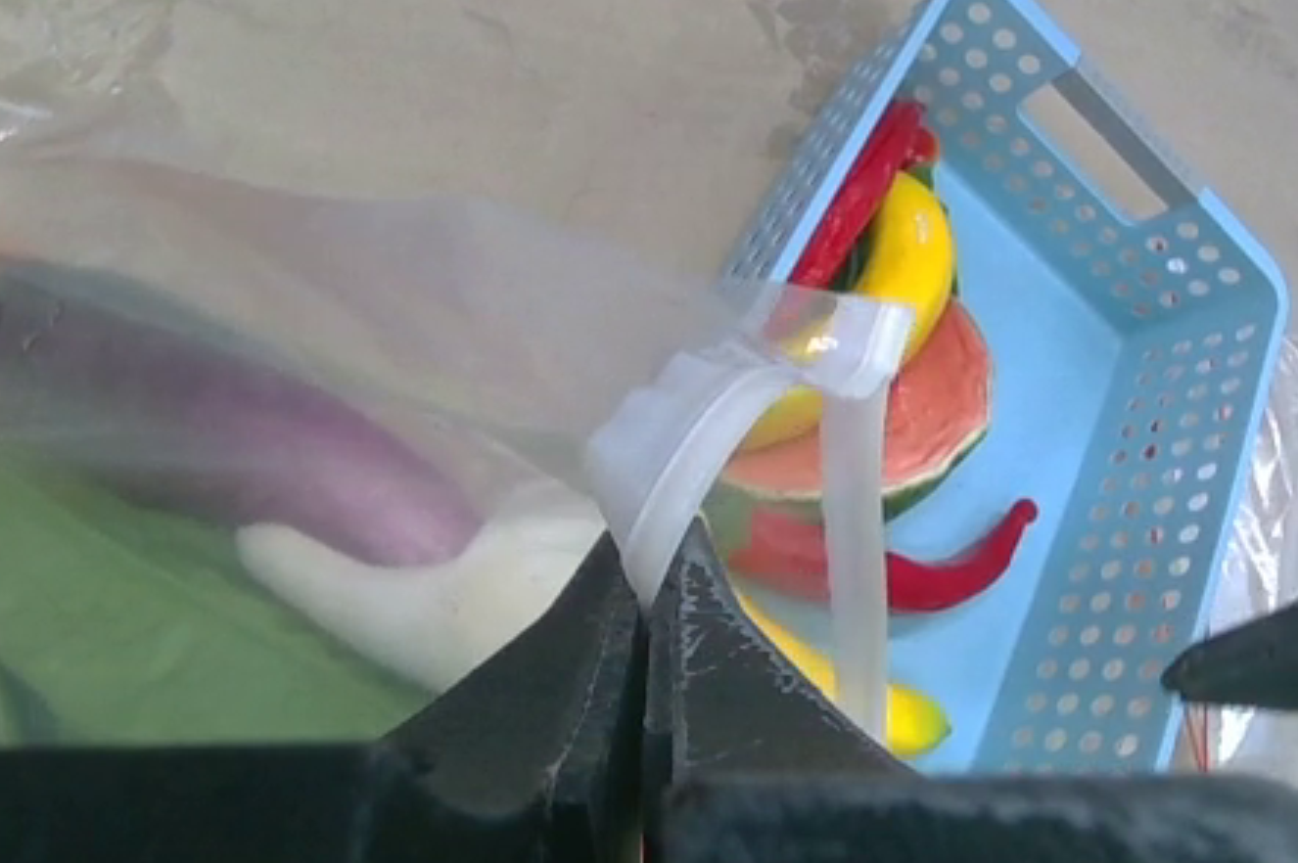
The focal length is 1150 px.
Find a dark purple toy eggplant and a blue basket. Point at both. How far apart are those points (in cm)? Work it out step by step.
Dark purple toy eggplant: at (121, 383), depth ≈ 29.7 cm
Blue basket: at (1132, 324), depth ≈ 53.7 cm
Offset across the image ≈ 35.1 cm
Depth offset = 53.7 - 29.7 = 24.0 cm
Distance = sqrt(offset across the image^2 + depth offset^2) = sqrt(35.1^2 + 24.0^2) = 42.5 cm
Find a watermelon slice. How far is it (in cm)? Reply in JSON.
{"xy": [944, 388], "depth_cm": 43.1}
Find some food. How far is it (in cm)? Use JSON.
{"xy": [917, 720], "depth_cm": 40.0}
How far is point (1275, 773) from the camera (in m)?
0.53
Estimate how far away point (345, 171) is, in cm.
36.9
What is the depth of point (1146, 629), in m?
0.42
